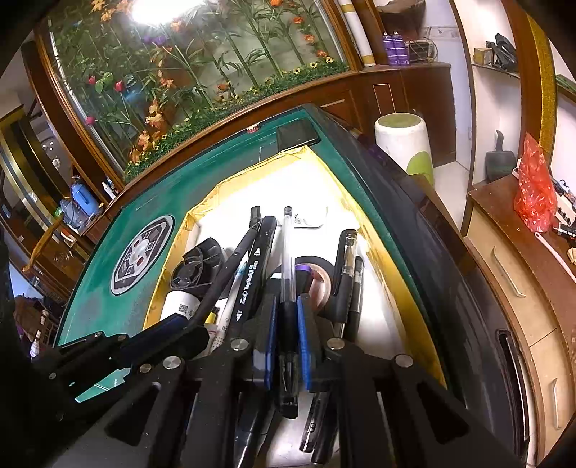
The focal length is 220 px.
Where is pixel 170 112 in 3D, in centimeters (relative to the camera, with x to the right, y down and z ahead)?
(-73.6, -81.9, 108.2)

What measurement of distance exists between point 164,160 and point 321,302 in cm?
145.1

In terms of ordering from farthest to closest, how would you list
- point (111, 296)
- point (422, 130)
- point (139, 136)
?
point (139, 136) → point (422, 130) → point (111, 296)

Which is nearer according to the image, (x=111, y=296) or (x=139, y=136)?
(x=111, y=296)

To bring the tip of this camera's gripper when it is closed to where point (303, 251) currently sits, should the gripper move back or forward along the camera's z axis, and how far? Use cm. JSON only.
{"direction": "forward", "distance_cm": 5.0}

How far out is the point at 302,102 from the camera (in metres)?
1.077

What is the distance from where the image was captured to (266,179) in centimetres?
25.9

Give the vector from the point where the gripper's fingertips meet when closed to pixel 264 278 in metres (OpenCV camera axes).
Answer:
(-0.018, -0.009, 0.037)

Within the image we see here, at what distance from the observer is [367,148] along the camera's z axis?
0.269 metres

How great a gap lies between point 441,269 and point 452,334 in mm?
49

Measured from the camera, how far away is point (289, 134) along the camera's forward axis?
0.406m

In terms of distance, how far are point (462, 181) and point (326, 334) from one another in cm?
154.0

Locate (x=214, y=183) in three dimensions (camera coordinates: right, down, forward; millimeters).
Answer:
(-144, -117, 410)

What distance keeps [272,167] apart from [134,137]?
4.917ft

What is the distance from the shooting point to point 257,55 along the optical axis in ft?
3.096

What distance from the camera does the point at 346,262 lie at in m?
0.135

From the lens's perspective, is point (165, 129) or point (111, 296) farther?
point (165, 129)

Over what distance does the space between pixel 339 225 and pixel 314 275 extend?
49 mm

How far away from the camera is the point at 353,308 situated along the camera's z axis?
0.128 metres

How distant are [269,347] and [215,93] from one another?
142.9 cm

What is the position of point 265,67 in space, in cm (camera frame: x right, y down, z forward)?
(-12.5, -102.9, 100.2)

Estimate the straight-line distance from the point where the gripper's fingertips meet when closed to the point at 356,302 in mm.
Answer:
42

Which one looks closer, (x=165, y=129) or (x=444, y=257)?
(x=444, y=257)

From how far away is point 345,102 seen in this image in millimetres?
1084

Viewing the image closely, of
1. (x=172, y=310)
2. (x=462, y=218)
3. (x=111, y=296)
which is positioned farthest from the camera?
(x=462, y=218)

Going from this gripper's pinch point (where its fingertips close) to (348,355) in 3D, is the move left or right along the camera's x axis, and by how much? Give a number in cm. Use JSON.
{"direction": "right", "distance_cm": 2.1}

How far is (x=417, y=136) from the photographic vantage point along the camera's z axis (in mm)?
809
